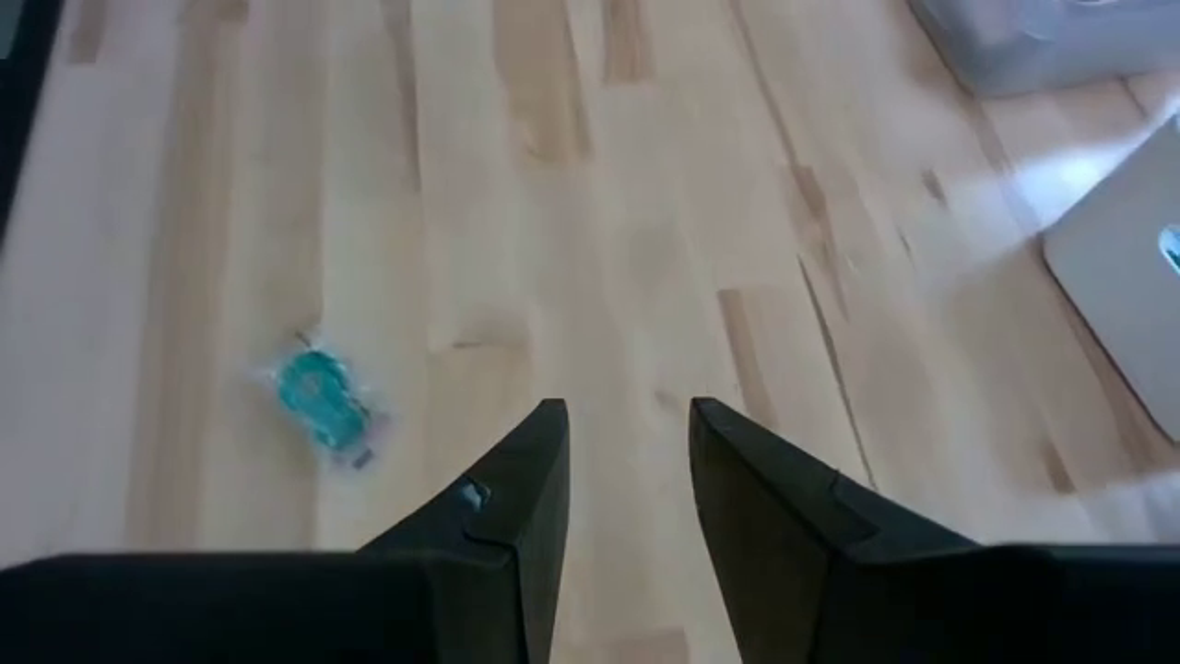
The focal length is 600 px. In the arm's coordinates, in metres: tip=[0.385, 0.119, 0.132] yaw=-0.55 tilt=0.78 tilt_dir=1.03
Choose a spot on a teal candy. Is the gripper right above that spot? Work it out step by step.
Teal candy: at (314, 380)
Where the gripper would land: (618, 519)
Offset right in the image ≈ -0.122 m
Offset up in the image ≈ 0.050 m
Image right, in the arm's axes = (cos(yaw), sin(yaw)) = (cos(-0.55), sin(-0.55)) = (0.853, -0.523)
Image up, in the arm's axes = (-sin(yaw), cos(yaw)) = (0.523, 0.853)
Move = offset right × image right + offset up × image up = -0.122 × (0.853, -0.523) + 0.050 × (0.523, 0.853) = (-0.078, 0.106) m
Goal = tip + move = (0.385, 0.119) + (-0.078, 0.106) = (0.307, 0.225) m
Distance to move = √((-0.078)² + 0.106²) = 0.132 m
Lined up (within 0.02 m)? 0.132 ≥ 0.02, so no
